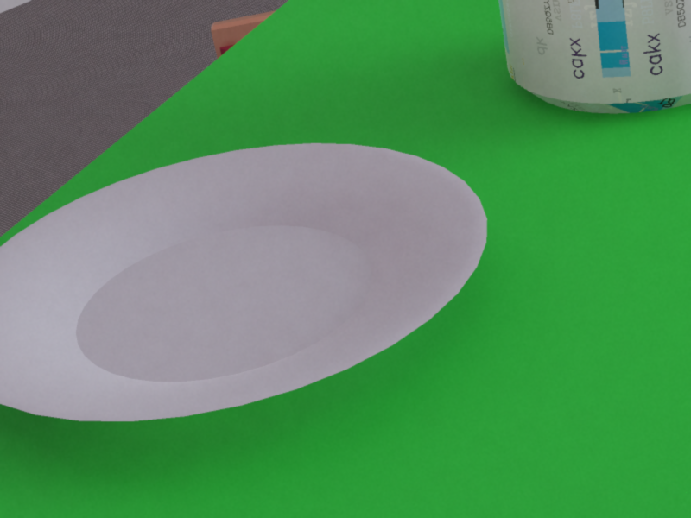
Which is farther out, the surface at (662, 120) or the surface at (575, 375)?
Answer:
The surface at (662, 120)
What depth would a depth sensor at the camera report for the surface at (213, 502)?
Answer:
About 12in
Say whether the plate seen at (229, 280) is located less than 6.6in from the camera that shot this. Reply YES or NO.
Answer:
NO
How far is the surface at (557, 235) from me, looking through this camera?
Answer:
About 15in
